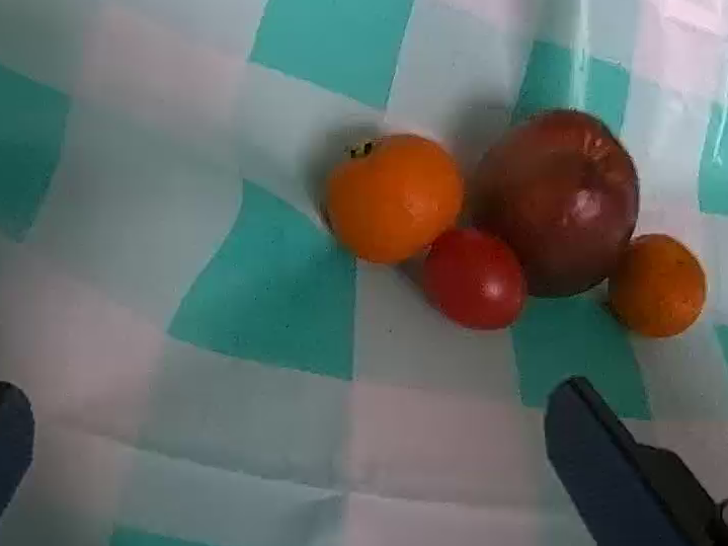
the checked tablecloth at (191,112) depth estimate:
20 cm
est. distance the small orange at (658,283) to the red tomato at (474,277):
8 cm
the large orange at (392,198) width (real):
5 cm
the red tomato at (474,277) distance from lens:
19 cm
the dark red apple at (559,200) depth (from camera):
19 cm
